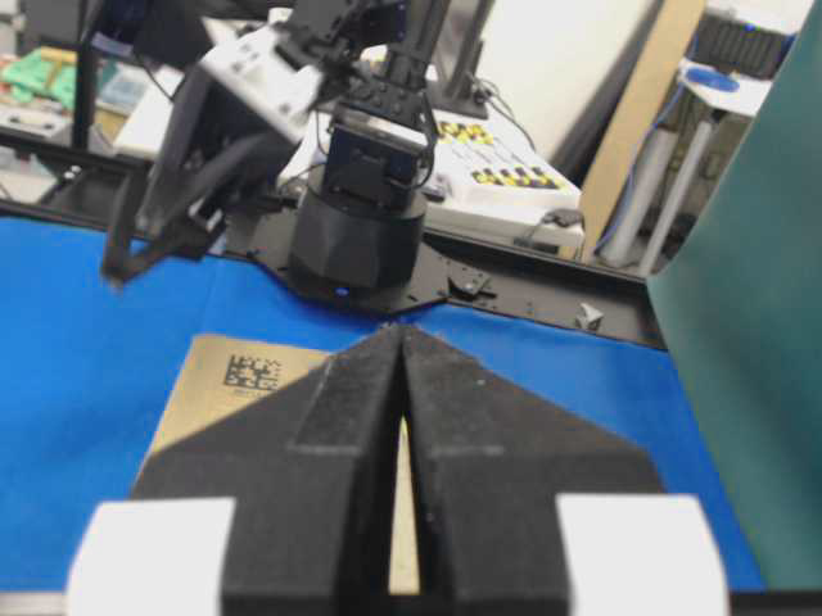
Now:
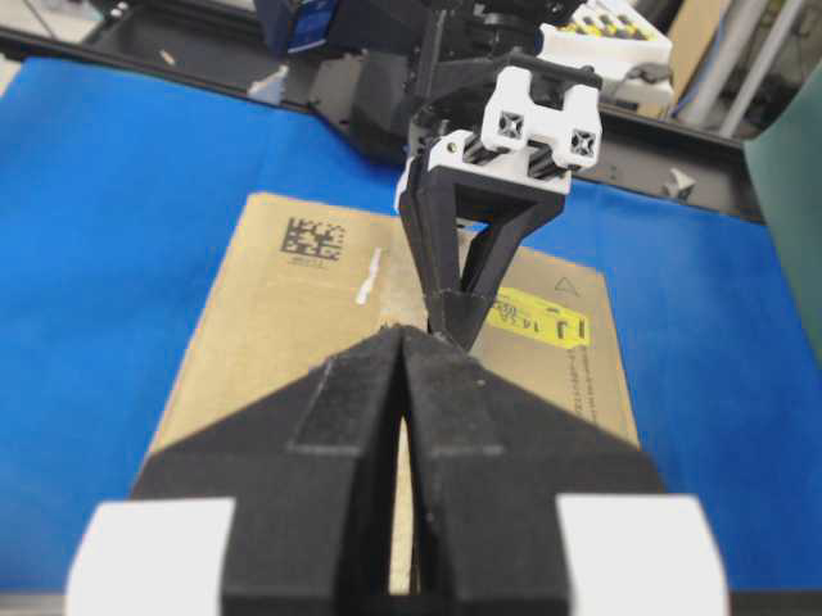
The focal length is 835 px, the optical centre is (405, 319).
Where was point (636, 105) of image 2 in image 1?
[556, 247]
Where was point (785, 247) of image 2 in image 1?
[686, 370]
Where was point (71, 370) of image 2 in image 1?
[23, 504]
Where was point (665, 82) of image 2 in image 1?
[577, 226]
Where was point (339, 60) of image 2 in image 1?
[277, 214]
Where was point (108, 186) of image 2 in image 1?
[60, 333]
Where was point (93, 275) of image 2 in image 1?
[45, 415]
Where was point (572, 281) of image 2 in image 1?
hidden
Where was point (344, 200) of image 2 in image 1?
[282, 340]
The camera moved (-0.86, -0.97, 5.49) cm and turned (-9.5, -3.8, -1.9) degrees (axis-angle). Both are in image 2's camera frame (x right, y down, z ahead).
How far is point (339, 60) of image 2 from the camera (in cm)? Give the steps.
Match in image 1: (277, 214)
Lens distortion: small
Corrected for the turn = (277, 214) rotated by (9.5, 3.8, 1.9) degrees = (336, 67)
Disparity in y = 67 − 60 = 7 px, too small to triangulate
Depth by eye ≈ 83.5 cm
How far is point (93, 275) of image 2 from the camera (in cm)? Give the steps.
Match in image 1: (45, 415)
Lens distortion: small
Corrected for the turn = (45, 415) rotated by (9.5, 3.8, 1.9) degrees = (110, 265)
Disparity in x = 110 − 93 = 17 px
Pixels from centre = 110 − 405 = -295 px
Depth = (focal length × move right − pixels from centre × move ahead) ÷ disparity = (835 × (-0.86) − (-295) × 5.49) ÷ 17 = (-718.1 − (-1619.55)) ÷ 17 = 901.45 ÷ 17 = 53.0 cm
